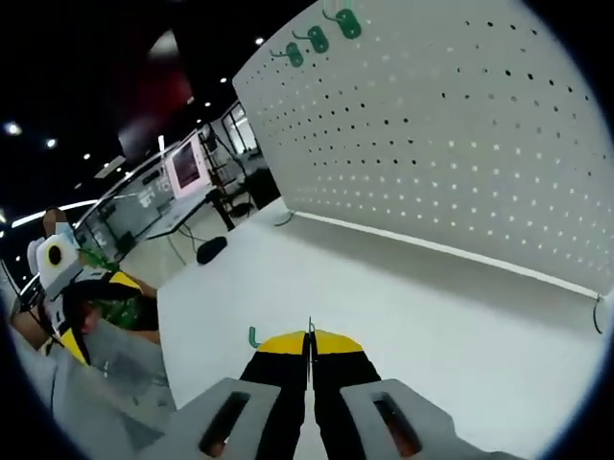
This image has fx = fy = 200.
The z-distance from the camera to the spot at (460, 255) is 22.3 cm.
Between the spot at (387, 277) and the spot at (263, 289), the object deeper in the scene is the spot at (263, 289).
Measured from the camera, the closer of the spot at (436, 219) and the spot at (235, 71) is the spot at (436, 219).
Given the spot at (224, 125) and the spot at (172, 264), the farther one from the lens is the spot at (224, 125).
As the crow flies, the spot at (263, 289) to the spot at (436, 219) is 28.0 cm.
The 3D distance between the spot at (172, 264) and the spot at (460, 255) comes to 339.6 cm.
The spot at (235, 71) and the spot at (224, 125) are 212.7 cm apart.
